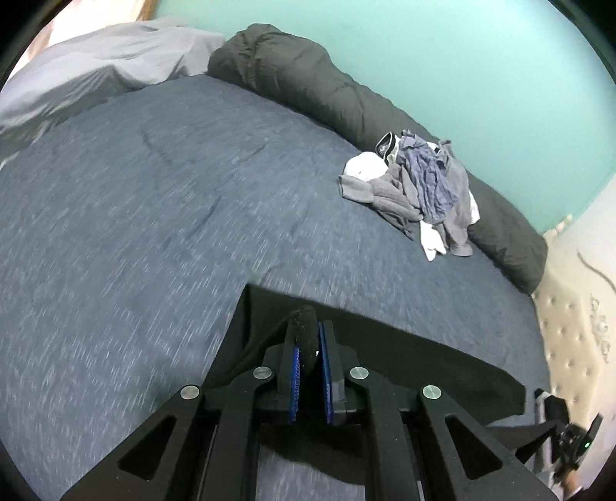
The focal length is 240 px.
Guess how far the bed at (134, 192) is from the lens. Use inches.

10.3

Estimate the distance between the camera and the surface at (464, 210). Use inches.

28.2

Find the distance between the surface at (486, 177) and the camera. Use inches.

35.0

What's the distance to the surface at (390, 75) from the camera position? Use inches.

28.6

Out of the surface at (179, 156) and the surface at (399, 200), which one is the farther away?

surface at (399, 200)

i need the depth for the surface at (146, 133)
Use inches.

13.0

